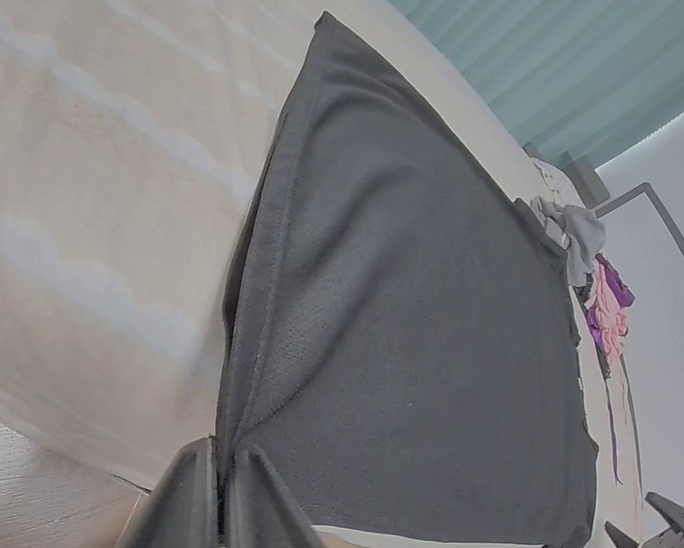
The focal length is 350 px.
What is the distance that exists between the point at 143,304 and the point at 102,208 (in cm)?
3.8

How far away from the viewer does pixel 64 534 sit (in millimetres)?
287

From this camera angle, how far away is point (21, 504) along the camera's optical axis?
0.261 m

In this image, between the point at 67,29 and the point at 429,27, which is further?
the point at 429,27

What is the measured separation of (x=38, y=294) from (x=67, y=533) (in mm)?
466

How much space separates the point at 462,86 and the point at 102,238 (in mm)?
1200

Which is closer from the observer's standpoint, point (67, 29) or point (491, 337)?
point (67, 29)

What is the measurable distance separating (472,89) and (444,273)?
1.236m

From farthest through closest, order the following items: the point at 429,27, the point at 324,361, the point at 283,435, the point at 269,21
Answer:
the point at 429,27, the point at 269,21, the point at 324,361, the point at 283,435

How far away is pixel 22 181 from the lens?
81mm

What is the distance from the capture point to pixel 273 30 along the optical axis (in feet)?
0.863

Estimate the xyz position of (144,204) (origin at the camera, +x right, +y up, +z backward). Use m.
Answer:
(-0.072, 0.027, -0.114)

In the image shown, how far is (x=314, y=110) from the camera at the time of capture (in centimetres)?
22.0

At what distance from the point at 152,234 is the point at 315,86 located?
0.608ft

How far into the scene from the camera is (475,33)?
1.412 meters

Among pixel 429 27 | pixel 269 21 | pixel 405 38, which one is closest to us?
pixel 269 21

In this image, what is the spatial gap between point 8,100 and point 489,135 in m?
0.937

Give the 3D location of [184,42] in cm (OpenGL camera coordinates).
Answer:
(-8.5, 14.2, -17.0)

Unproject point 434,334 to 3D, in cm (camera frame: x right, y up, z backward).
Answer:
(6.1, -3.9, -23.3)

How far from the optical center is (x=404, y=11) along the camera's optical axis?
135.5 centimetres

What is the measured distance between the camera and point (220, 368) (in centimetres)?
11.8

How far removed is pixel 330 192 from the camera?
0.195m

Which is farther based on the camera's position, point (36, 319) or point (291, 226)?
point (291, 226)
